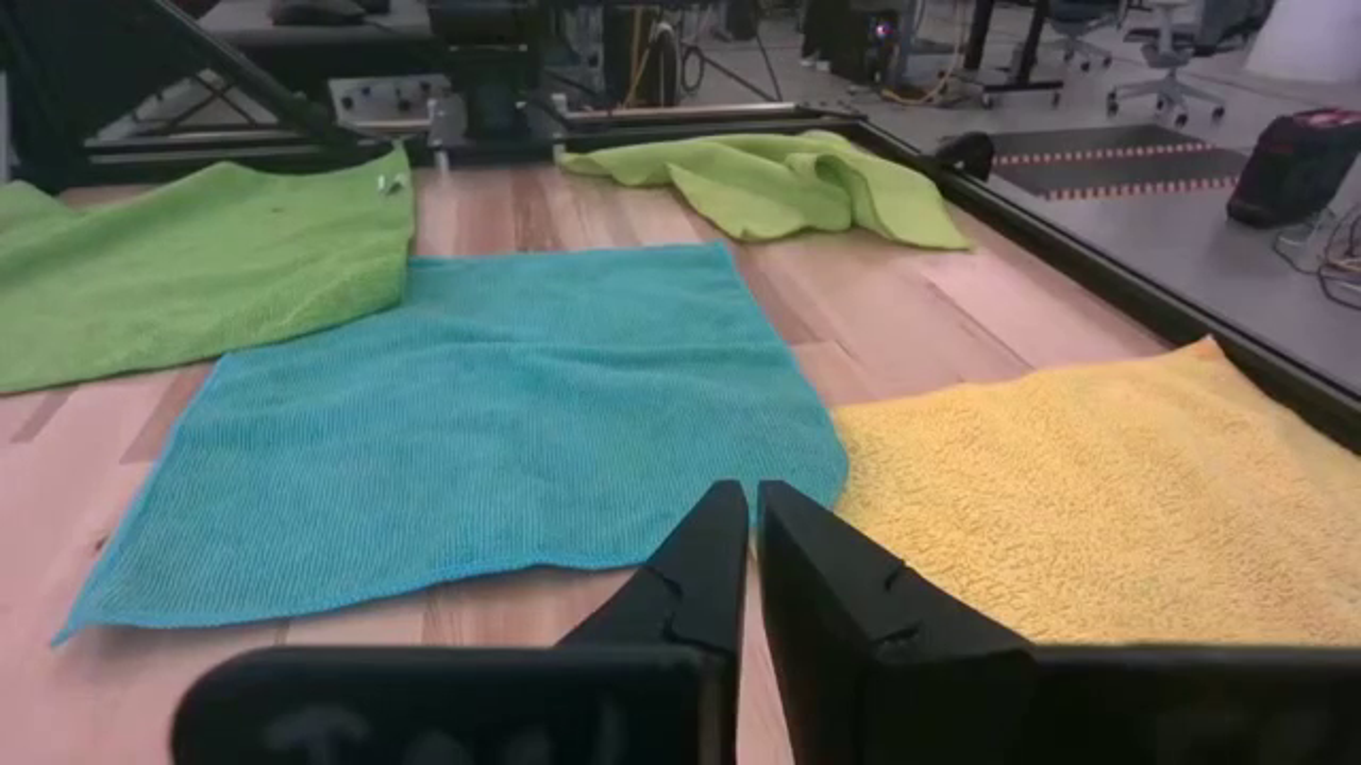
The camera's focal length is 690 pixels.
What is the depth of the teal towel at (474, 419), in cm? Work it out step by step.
True size ≈ 29.6 cm
Edges: (157, 468), (796, 371)
Size in pixels = √((796 − 157)² + (468 − 371)²) = 646 px
Distance from the camera = focal length × true size / size in pixels = 690 × 29.6 / 646 = 31.6 cm
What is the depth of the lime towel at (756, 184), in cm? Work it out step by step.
True size ≈ 27.9 cm
Edges: (610, 178), (939, 193)
Size in pixels = √((939 − 610)² + (193 − 178)²) = 329 px
Distance from the camera = focal length × true size / size in pixels = 690 × 27.9 / 329 = 58.5 cm
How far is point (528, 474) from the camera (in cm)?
29.4
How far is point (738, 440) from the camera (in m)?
0.315
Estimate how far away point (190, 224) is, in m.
0.506
